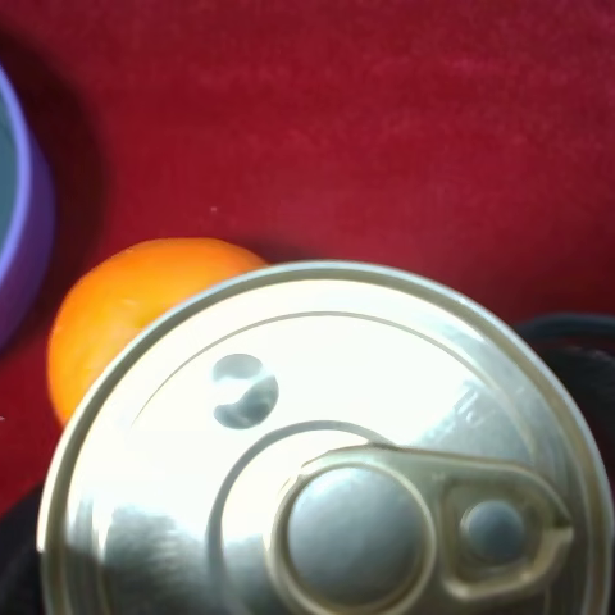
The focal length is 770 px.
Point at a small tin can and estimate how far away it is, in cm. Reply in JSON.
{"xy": [327, 438], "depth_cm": 9.6}
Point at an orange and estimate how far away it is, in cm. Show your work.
Position in the image: (144, 281)
Edge pixels: (48, 370), (212, 239)
Size in pixels = √((212 − 48)² + (370 − 239)²) = 210 px
Physical size ≈ 5.8 cm
Distance = focal length × physical size / size in pixels = 770 × 5.8 / 210 = 21.3 cm
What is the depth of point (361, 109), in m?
0.277
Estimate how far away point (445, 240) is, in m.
0.266
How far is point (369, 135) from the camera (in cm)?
27.5
